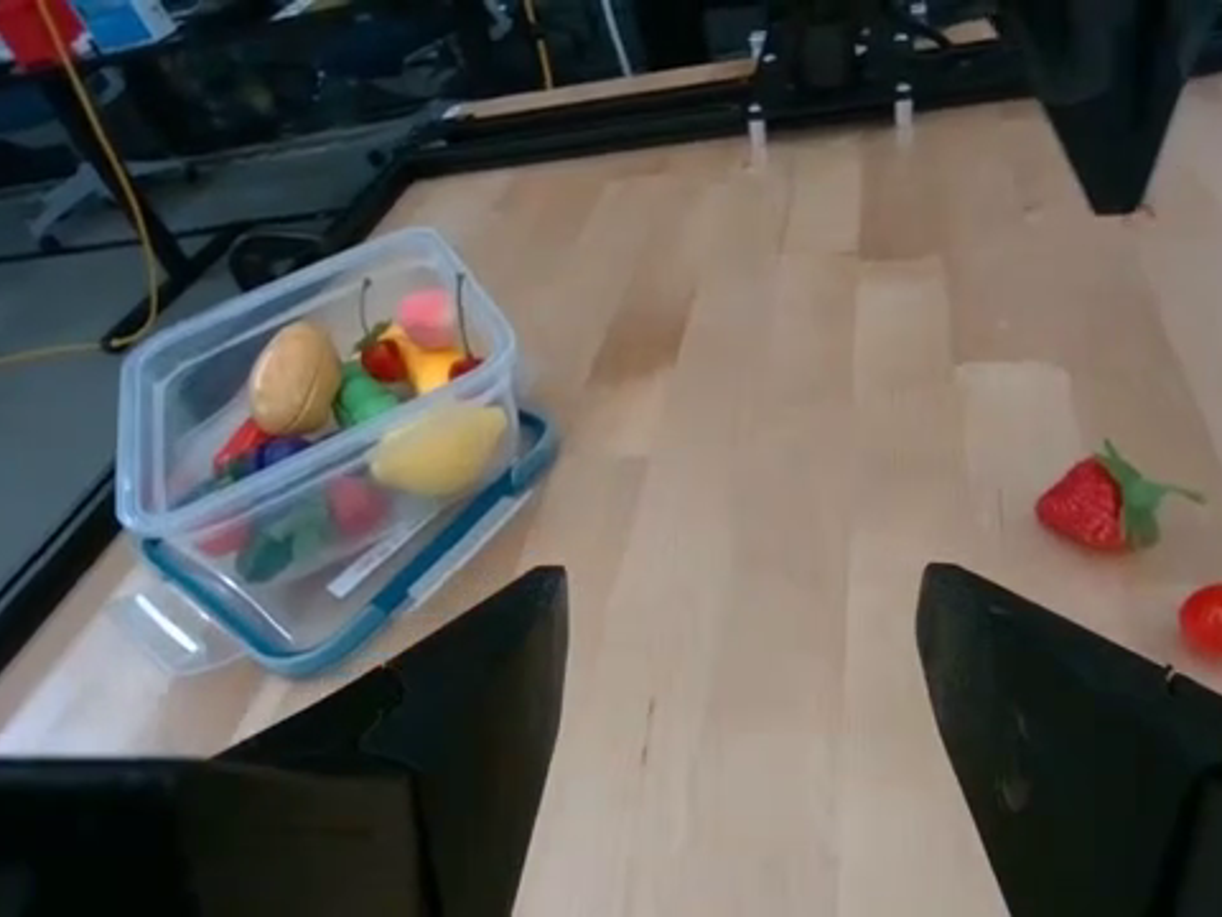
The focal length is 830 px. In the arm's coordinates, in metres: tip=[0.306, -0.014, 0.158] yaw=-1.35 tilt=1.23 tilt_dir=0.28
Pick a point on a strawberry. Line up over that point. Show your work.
Strawberry: at (1085, 500)
Where the gripper would land: below the image
Error right in the image ~ 0.120 m
Error up in the image ~ 0.144 m
Image right, in the arm's axes = (cos(yaw), sin(yaw)) = (cos(-1.35), sin(-1.35)) = (0.219, -0.976)
Image up, in the arm's axes = (-sin(yaw), cos(yaw)) = (0.976, 0.219)
Move = error right * image right + error up * image up = 0.120 * (0.219, -0.976) + 0.144 * (0.976, 0.219) = (0.167, -0.086) m
Goal = tip + move = (0.306, -0.014) + (0.167, -0.086) = (0.473, -0.100) m
Length of the move = sqrt(0.167**2 + (-0.086)**2) = 0.188 m
Already lined up (within 0.02 m)? 0.188 >= 0.02, so no
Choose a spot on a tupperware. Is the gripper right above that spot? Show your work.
Tupperware: at (316, 459)
Where the gripper would land: below the image
Error right in the image ~ -0.155 m
Error up in the image ~ 0.167 m
Image right, in the arm's axes = (cos(yaw), sin(yaw)) = (cos(-1.35), sin(-1.35)) = (0.219, -0.976)
Image up, in the arm's axes = (-sin(yaw), cos(yaw)) = (0.976, 0.219)
Move = error right * image right + error up * image up = -0.155 * (0.219, -0.976) + 0.167 * (0.976, 0.219) = (0.129, 0.188) m
Goal = tip + move = (0.306, -0.014) + (0.129, 0.188) = (0.435, 0.174) m
Length of the move = sqrt(0.129**2 + 0.188**2) = 0.228 m
Lined up (within 0.02 m)? 0.228 >= 0.02, so no
